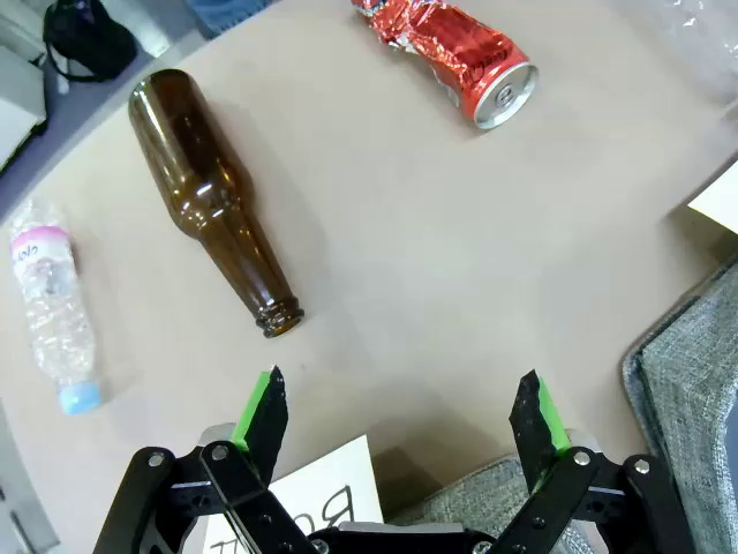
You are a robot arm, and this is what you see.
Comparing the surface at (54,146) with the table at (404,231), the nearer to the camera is the table at (404,231).
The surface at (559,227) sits 232 millimeters from the camera.
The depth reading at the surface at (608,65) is 233 millimeters.
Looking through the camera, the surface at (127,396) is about 268 millimeters away.
